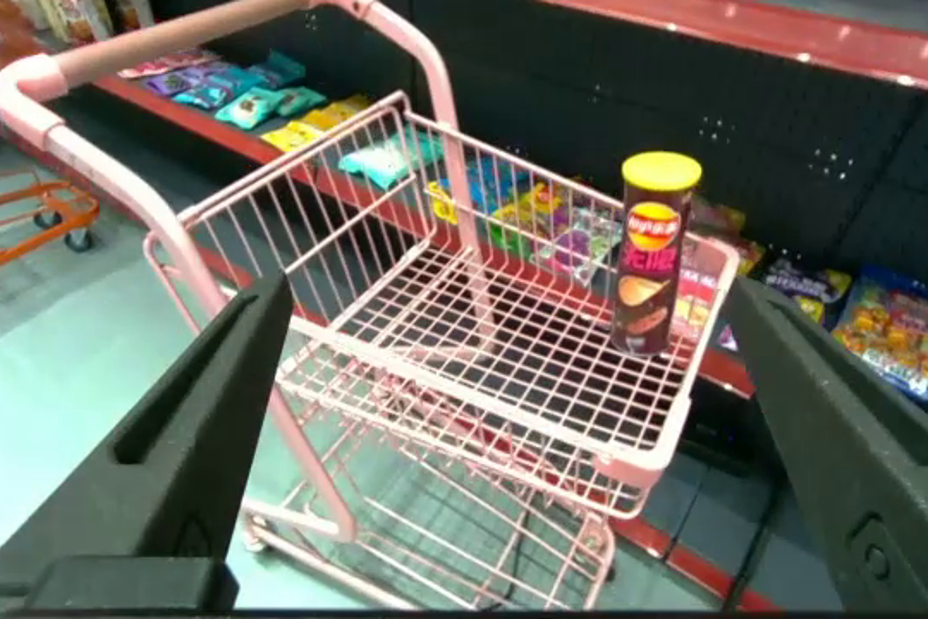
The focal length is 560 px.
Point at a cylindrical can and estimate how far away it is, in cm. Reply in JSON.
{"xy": [660, 172], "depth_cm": 50.0}
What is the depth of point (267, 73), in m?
1.306
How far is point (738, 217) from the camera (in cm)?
93.4
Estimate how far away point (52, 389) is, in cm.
130.8
